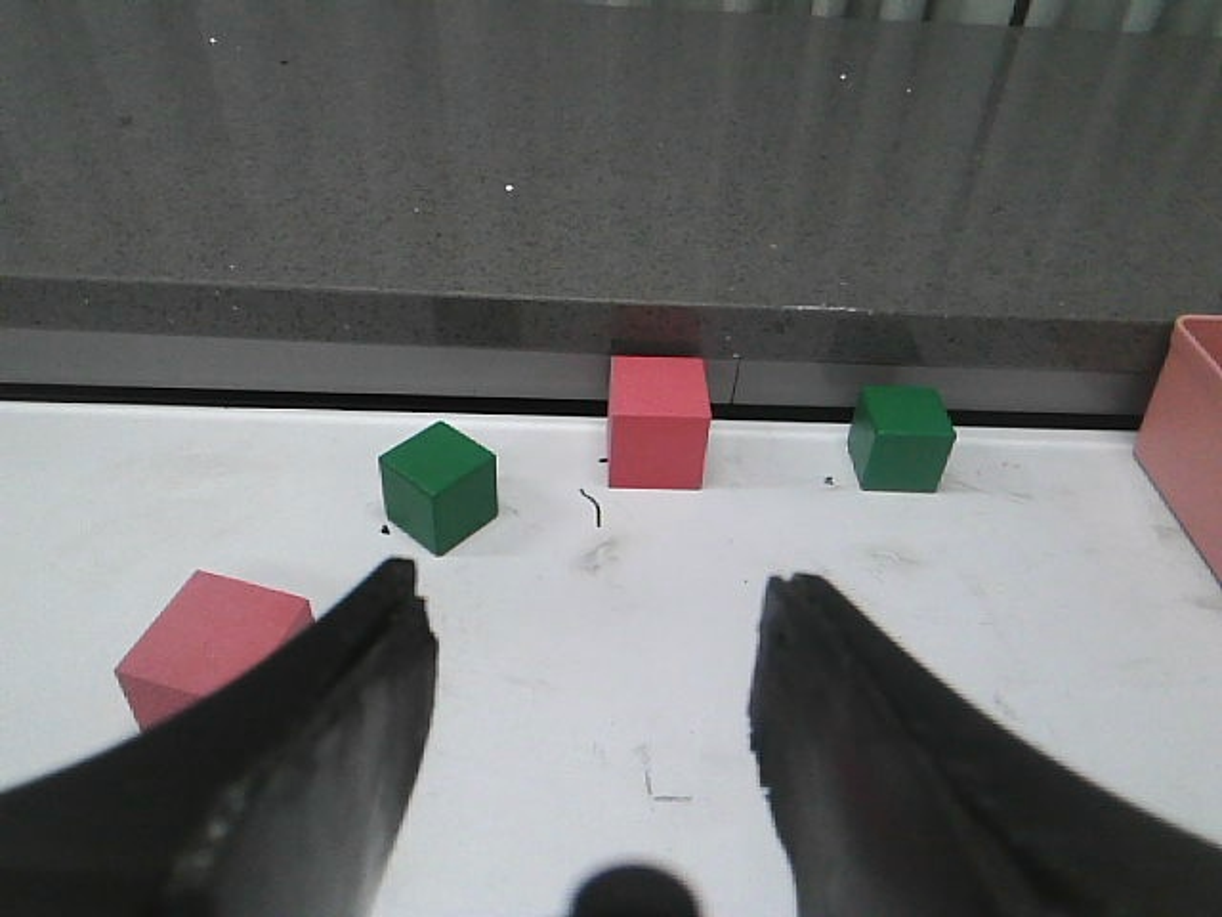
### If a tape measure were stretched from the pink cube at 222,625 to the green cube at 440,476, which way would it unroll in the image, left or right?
right

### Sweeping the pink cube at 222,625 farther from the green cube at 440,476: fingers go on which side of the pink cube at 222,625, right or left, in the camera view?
right

